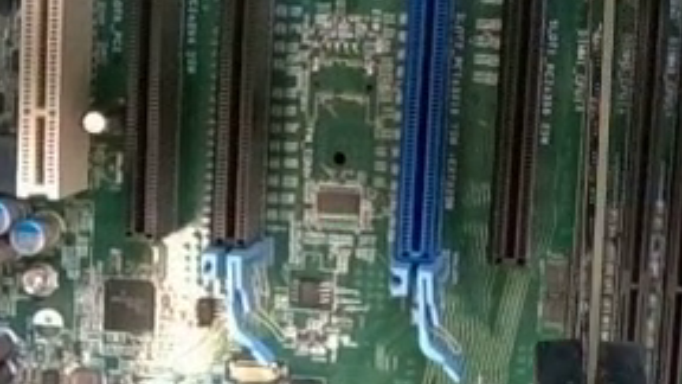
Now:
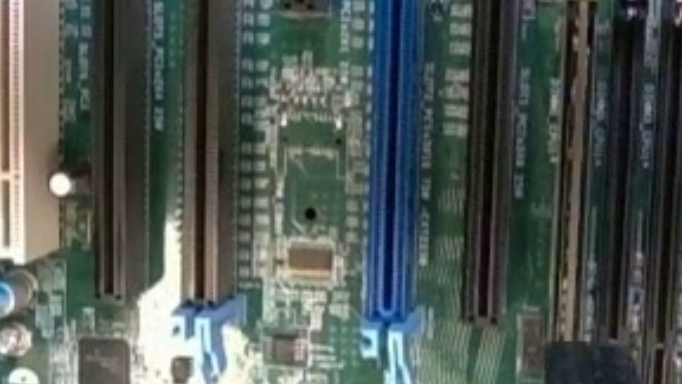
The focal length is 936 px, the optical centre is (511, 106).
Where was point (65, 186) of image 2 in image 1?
[99, 124]
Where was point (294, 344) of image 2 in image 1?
[320, 288]
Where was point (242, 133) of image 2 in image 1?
[274, 78]
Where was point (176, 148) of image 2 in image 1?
[209, 91]
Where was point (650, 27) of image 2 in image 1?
out of view
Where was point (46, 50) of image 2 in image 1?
out of view
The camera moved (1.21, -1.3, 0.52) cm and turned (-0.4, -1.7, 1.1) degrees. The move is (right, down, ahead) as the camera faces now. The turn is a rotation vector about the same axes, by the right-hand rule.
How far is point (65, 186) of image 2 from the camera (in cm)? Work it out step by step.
Match in image 1: (99, 124)
Lens distortion: small
With the camera's turn undone = (99, 124) rotated by (0.4, 1.7, -1.1) degrees = (132, 125)
Shift in x = 132 - 65 = 67 px
Pixels from centre = 132 - 511 = -379 px
Depth = (focal length · move right - pixels from centre · move ahead) / shift = (936 · 1.21 - (-379) · 0.52) / 67 = (1132.56 - (-197.08)) / 67 = 1329.64 / 67 = 19.8 cm
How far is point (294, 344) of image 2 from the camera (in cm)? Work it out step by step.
Match in image 1: (320, 288)
Lens distortion: small
With the camera's turn undone = (320, 288) rotated by (0.4, 1.7, -1.1) degrees = (352, 284)
Shift in y = 284 - 344 = -60 px
Pixels from centre = 284 - 106 = 178 px
Depth = (focal length · move down - pixels from centre · move ahead) / shift = (936 · (-1.3) - 178 · 0.52) / (-60) = (-1216.8 - 92.56) / (-60) = -1309.36 / (-60) = 21.8 cm
